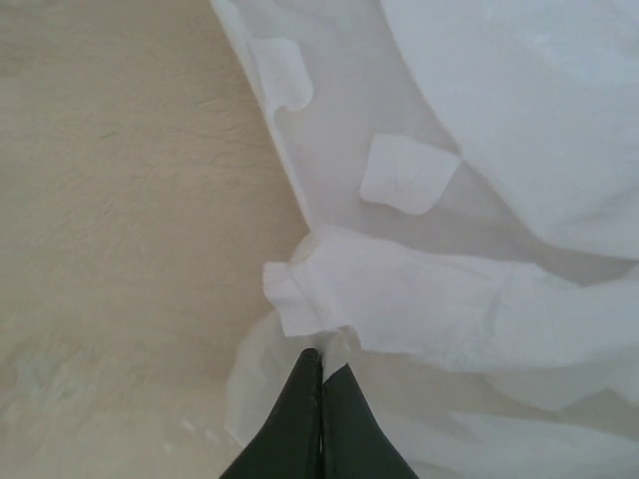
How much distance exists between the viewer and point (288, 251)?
6.51 inches

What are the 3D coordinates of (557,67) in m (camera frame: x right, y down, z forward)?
(0.113, -0.079, 0.182)

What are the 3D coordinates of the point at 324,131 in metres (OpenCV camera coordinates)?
(0.004, -0.047, 0.176)

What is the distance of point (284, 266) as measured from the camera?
163 millimetres

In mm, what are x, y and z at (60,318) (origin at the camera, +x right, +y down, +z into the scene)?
(-99, 31, 150)

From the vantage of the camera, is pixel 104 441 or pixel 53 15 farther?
pixel 53 15

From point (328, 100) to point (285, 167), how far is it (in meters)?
0.037

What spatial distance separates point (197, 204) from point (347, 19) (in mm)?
111

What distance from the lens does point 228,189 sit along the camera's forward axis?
0.169 meters

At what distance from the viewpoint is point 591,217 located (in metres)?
0.170

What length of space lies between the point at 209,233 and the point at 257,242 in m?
0.020

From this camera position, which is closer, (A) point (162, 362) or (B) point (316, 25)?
(A) point (162, 362)

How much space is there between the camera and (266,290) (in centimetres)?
16.1

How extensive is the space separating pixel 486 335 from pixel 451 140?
85 mm

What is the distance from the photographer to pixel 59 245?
156mm

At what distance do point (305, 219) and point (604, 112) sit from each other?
0.146m

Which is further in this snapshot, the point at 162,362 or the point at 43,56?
the point at 43,56

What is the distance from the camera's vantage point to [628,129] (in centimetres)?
17.7

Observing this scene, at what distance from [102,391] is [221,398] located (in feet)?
0.145

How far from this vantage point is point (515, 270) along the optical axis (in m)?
0.165

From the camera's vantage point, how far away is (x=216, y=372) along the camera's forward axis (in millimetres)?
152
